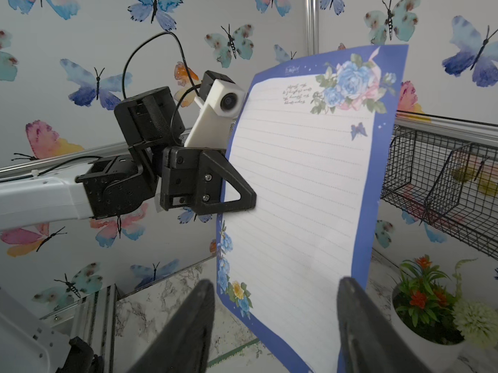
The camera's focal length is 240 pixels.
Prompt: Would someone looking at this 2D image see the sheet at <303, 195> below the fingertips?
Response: no

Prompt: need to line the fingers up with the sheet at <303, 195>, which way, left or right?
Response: right

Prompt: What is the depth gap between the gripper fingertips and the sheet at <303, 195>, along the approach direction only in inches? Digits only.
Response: 3.6

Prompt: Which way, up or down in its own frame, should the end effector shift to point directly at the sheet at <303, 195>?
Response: down

